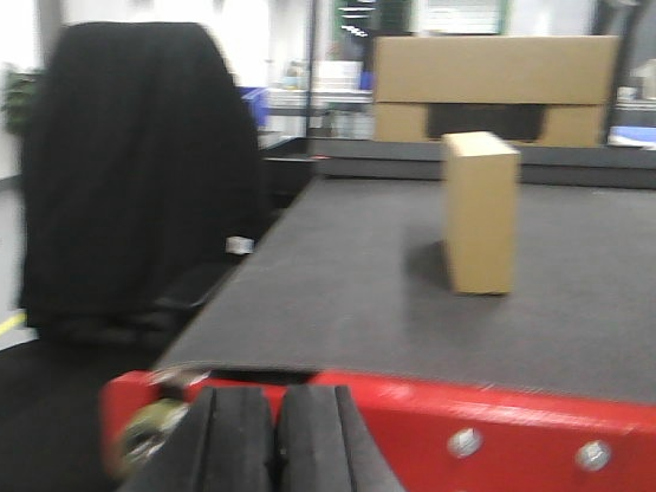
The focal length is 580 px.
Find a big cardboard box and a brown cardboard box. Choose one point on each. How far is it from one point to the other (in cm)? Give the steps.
Big cardboard box: at (533, 89), depth ≈ 121.0 cm
Brown cardboard box: at (481, 164), depth ≈ 54.7 cm
Offset in the image plane ≈ 43.8 cm
Depth offset = 121.0 - 54.7 = 66.3 cm
Straight-line distance = √(offset in the image plane² + depth offset²) = √(43.8² + 66.3²) = 79.5 cm
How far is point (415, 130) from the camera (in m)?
1.282
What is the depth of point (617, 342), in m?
0.493
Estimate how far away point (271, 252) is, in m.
0.739
